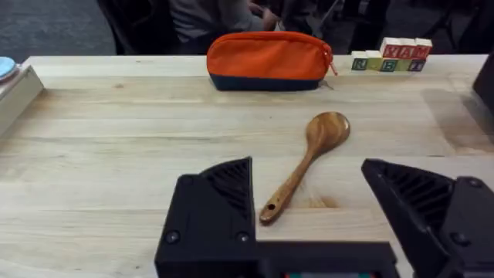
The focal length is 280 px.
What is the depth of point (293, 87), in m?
0.552
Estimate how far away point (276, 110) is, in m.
0.514
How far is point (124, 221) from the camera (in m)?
0.363
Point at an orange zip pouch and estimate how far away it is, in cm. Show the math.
Pixel: (268, 59)
Edge pixels: (206, 61), (333, 61)
Apparent size = 333 − 206 = 127 px
True size ≈ 23.9 cm
Distance = focal length × true size / apparent size = 280 × 23.9 / 127 = 52.7 cm
